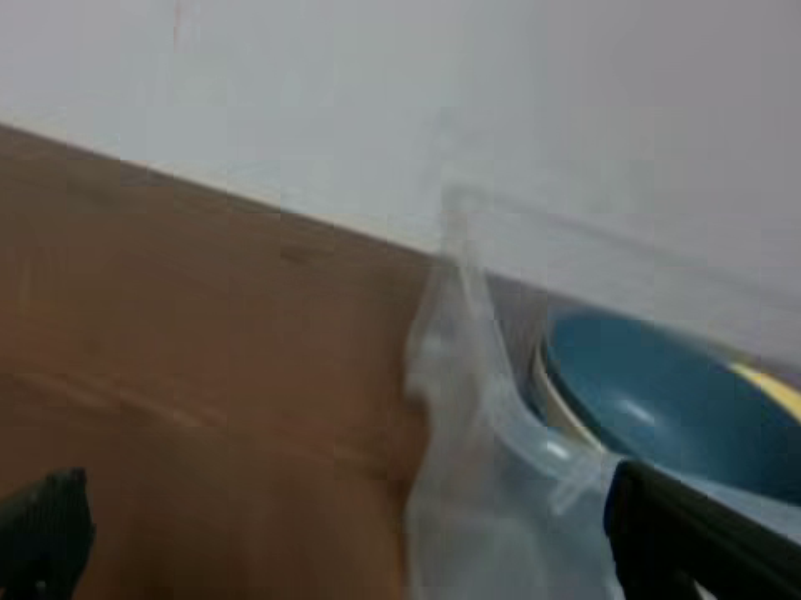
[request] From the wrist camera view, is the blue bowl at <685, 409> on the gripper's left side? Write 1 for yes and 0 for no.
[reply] 0
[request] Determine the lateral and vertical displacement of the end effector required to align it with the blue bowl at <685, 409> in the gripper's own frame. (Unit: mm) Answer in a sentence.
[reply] It's 237 millimeters to the right and 154 millimeters down in the gripper's frame.
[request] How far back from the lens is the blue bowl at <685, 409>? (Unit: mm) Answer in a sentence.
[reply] The camera sees the blue bowl at <685, 409> at a depth of 365 millimeters.
